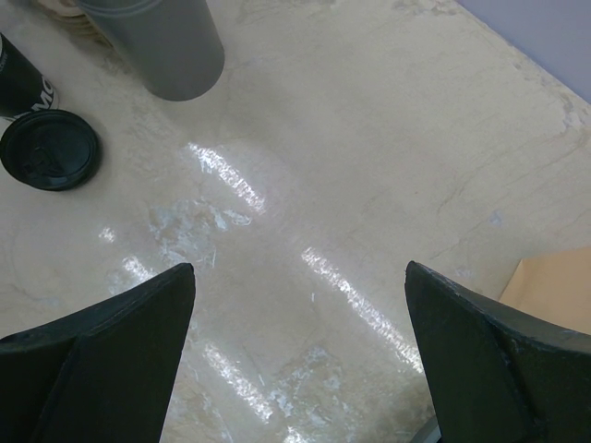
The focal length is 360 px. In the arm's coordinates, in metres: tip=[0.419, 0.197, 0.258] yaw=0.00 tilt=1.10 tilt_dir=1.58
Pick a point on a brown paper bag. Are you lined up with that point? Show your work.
Brown paper bag: pixel (548, 286)
Where the gripper would land if it went straight down: (306, 294)
Error right in the image ≈ 0.209 m
Error up in the image ≈ 0.002 m
Image right, in the arm's axes = (cos(yaw), sin(yaw)) = (cos(0.00), sin(0.00)) = (1.000, 0.000)
Image up, in the arm's axes = (-sin(yaw), cos(yaw)) = (0.000, 1.000)
Move = error right × image right + error up × image up = 0.209 × (1.000, 0.000) + 0.002 × (0.000, 1.000) = (0.209, 0.002) m
Goal = tip + move = (0.419, 0.197) + (0.209, 0.002) = (0.628, 0.199) m
Distance to move = √(0.209² + 0.002²) = 0.209 m
Lined up (within 0.02 m)? 0.209 ≥ 0.02, so no
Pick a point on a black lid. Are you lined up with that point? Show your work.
Black lid: pixel (50, 148)
Where the gripper would land if it went straight down: (306, 294)
Error right in the image ≈ -0.287 m
Error up in the image ≈ 0.161 m
Image right, in the arm's axes = (cos(yaw), sin(yaw)) = (cos(0.00), sin(0.00)) = (1.000, 0.000)
Image up, in the arm's axes = (-sin(yaw), cos(yaw)) = (0.000, 1.000)
Move = error right × image right + error up × image up = -0.287 × (1.000, 0.000) + 0.161 × (0.000, 1.000) = (-0.287, 0.161) m
Goal = tip + move = (0.419, 0.197) + (-0.287, 0.161) = (0.132, 0.358) m
Distance to move = √((-0.287)² + 0.161²) = 0.329 m
Lined up (within 0.02 m)? 0.329 ≥ 0.02, so no
